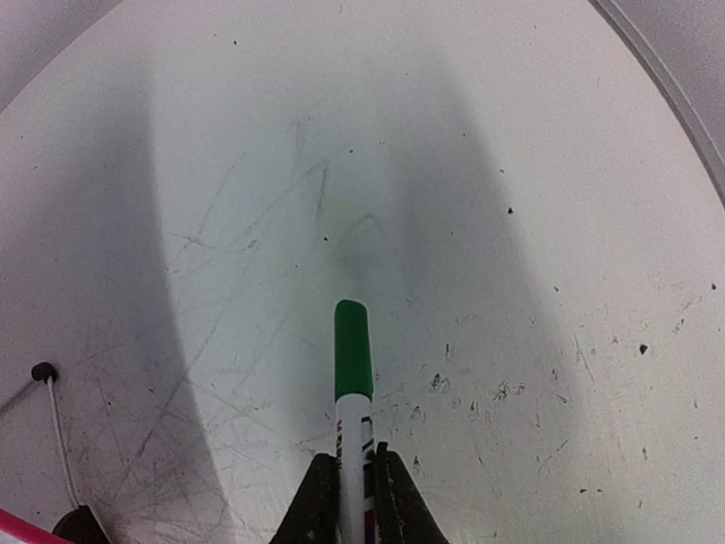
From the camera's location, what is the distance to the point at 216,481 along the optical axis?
159mm

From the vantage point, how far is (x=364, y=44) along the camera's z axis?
186mm

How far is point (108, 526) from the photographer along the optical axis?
0.555 feet

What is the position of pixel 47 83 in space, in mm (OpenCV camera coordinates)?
(-322, -199, 287)

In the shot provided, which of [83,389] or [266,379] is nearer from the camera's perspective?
[266,379]

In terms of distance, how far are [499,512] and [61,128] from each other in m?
0.40

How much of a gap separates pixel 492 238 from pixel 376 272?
49 mm

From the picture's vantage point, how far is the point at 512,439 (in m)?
0.13

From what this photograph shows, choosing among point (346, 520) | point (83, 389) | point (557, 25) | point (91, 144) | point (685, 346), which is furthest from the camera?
point (91, 144)

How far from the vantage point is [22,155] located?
0.878 feet

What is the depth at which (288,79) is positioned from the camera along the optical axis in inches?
7.61

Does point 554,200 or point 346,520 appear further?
point 554,200

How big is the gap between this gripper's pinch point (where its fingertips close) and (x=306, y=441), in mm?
66

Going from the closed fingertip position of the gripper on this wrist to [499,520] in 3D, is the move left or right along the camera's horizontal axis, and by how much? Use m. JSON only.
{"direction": "right", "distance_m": 0.055}

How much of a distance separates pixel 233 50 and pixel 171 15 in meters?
0.10

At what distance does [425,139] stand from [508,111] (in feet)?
0.14

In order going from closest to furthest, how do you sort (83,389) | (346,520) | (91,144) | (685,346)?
(346,520) → (685,346) → (83,389) → (91,144)

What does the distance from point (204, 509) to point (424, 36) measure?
0.26 m

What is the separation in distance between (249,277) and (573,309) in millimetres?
139

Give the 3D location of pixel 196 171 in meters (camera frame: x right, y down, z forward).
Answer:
(-0.086, -0.055, 0.196)

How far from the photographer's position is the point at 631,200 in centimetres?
13.8

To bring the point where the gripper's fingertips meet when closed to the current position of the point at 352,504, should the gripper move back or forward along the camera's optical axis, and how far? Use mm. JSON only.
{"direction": "back", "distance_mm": 19}

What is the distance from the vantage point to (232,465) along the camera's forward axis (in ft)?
0.52

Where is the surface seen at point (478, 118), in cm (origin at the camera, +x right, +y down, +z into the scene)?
(5.6, -7.0, 16.2)

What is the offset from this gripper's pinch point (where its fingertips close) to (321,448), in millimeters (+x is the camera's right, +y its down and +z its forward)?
(-16, 21, 57)

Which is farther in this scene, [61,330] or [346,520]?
[61,330]

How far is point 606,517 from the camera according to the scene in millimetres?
115
